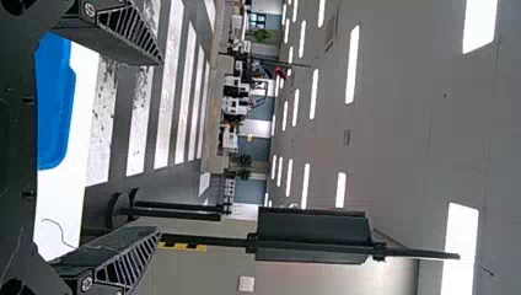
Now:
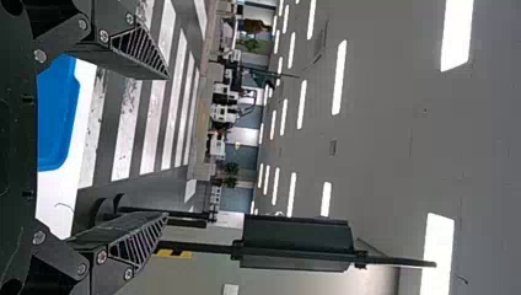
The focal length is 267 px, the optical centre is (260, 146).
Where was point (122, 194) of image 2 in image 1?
[137, 189]
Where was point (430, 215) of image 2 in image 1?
[452, 205]
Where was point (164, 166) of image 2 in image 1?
[177, 160]
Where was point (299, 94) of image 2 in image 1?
[311, 83]
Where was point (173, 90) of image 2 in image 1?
[184, 84]
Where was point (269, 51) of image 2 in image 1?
[279, 40]
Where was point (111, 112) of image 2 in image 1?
[122, 107]
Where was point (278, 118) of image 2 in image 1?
[290, 109]
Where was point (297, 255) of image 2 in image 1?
[314, 247]
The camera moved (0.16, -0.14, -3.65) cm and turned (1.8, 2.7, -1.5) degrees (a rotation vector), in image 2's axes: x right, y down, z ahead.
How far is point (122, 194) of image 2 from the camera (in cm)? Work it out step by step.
In image 1: (137, 189)
Lens distortion: small
Corrected for the turn = (137, 189) rotated by (-1.8, -2.7, 1.5) degrees = (119, 195)
Disparity in x = 119 − 122 = -3 px, too small to triangulate
Depth by eye ≈ 261.6 cm
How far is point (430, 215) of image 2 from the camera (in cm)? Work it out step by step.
In image 1: (452, 205)
Lens distortion: small
Corrected for the turn = (452, 205) rotated by (-1.8, -2.7, 1.5) degrees = (433, 217)
Disparity in x = 433 − 430 = 3 px, too small to triangulate
Depth by eye ≈ 215.0 cm
